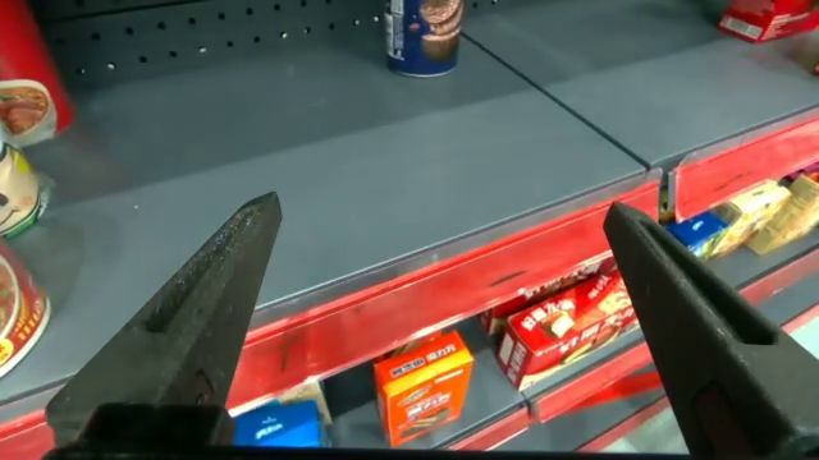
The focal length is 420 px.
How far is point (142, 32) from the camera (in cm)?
34.0
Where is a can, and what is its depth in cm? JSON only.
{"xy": [422, 21], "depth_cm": 34.2}
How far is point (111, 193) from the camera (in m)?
0.254
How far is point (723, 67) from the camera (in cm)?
39.6
